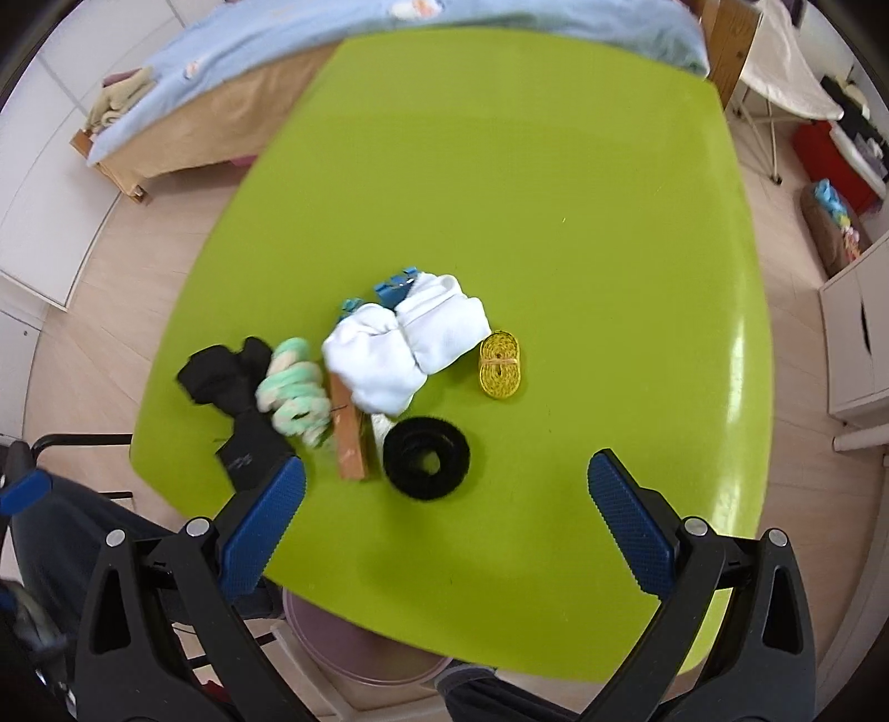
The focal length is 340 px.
<question>Guess how far the black cloth is from the lens. Give it in cm. A rough figure will do.</question>
<answer>about 15 centimeters</answer>
<question>From this photo, how wide is the yellow coil? Give it in cm. A rough figure will do.</question>
<answer>about 2 centimeters</answer>
<question>Compare the depth of the yellow coil and the green table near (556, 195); which is closer to the camera?</question>
<answer>the yellow coil</answer>
<question>What's the biggest dimension of the yellow coil? Give it in cm. A rough figure will do.</question>
<answer>about 3 centimeters</answer>
